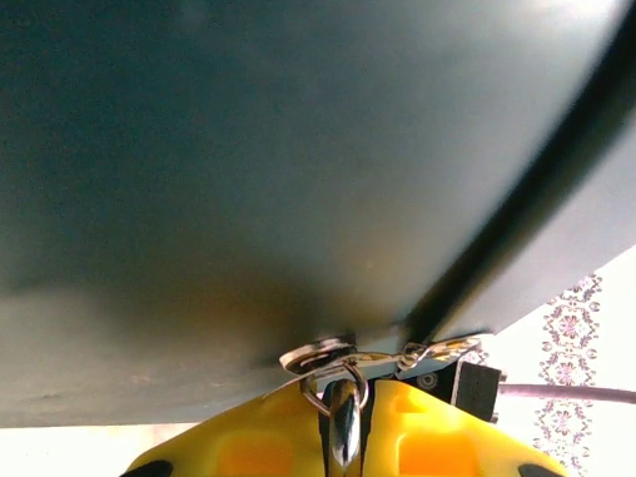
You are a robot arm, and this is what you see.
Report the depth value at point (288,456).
2.8 inches
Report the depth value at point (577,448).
23.4 inches
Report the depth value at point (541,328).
24.6 inches
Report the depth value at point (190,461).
2.6 inches
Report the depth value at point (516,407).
24.1 inches
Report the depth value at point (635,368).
23.7 inches
